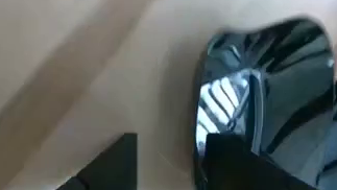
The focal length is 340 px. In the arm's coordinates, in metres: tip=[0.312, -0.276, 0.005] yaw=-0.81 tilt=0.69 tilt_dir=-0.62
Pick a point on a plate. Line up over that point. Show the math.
Plate: at (271, 94)
Where the gripper would land: (148, 140)
Gap right in the picture ≈ 0.052 m
Gap up in the picture ≈ 0.011 m
Picture right, in the arm's axes = (cos(yaw), sin(yaw)) = (cos(-0.81), sin(-0.81)) = (0.689, -0.724)
Picture up, in the arm's axes = (-sin(yaw), cos(yaw)) = (0.724, 0.689)
Move = gap right × picture right + gap up × picture up = 0.052 × (0.689, -0.724) + 0.011 × (0.724, 0.689) = (0.044, -0.030) m
New position = tip + move = (0.312, -0.276) + (0.044, -0.030) = (0.356, -0.306) m
Distance to move = √(0.044² + (-0.030)²) = 0.053 m
Already lined up (within 0.02 m)? 0.053 ≥ 0.02, so no
